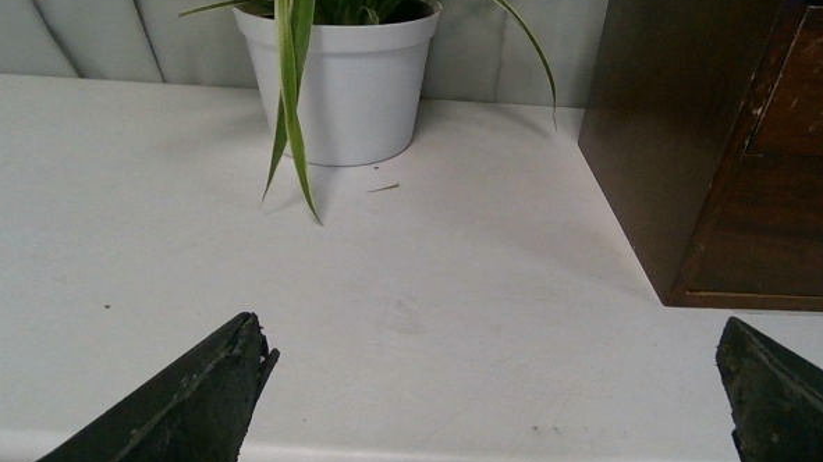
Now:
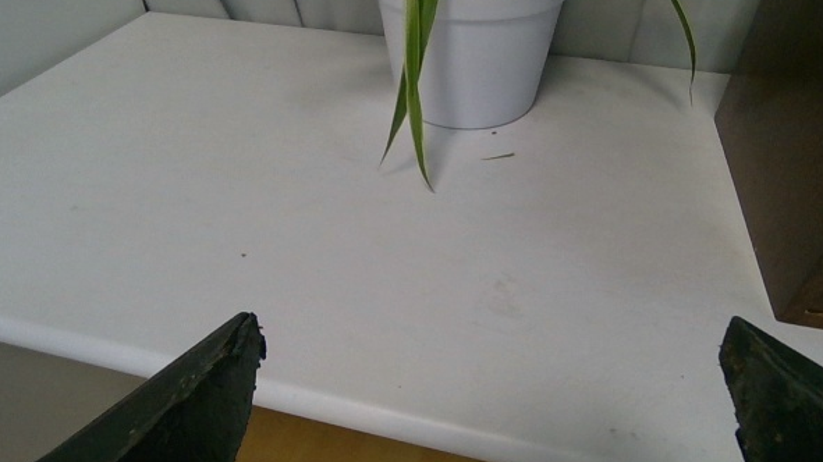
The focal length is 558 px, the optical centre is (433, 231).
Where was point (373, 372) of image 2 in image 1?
[274, 409]
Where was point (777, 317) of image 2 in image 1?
[664, 302]
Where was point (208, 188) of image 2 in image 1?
[60, 243]
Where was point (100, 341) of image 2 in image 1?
out of view
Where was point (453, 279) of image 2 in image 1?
[351, 305]
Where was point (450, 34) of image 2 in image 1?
[325, 67]
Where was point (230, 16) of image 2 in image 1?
[79, 74]
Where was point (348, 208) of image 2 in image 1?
[229, 248]
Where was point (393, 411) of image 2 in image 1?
[301, 446]
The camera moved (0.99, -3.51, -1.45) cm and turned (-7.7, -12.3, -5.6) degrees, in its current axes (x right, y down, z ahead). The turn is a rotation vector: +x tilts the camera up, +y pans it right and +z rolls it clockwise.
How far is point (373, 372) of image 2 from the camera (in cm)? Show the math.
Match in image 1: (274, 409)
Lens distortion: small
Corrected for the turn = (274, 409) rotated by (7.7, 12.3, 5.6) degrees = (389, 315)
Disparity in y = 315 − 372 = -57 px
Pixels from centre = 315 − 231 = 84 px
Depth = (focal length × move down − pixels from centre × move ahead) / disparity = (558 × (-3.51) − 84 × (-1.45)) / (-57) = (-1958.58 − (-121.8)) / (-57) = -1836.78 / (-57) = 32.2 cm
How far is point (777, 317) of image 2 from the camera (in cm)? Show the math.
Match in image 1: (664, 302)
Lens distortion: small
Corrected for the turn = (664, 302) rotated by (7.7, 12.3, 5.6) degrees = (811, 261)
Disparity in y = 261 − 317 = -56 px
Pixels from centre = 261 − 231 = 30 px
Depth = (focal length × move down − pixels from centre × move ahead) / disparity = (558 × (-3.51) − 30 × (-1.45)) / (-56) = (-1958.58 − (-43.5)) / (-56) = -1915.08 / (-56) = 34.2 cm
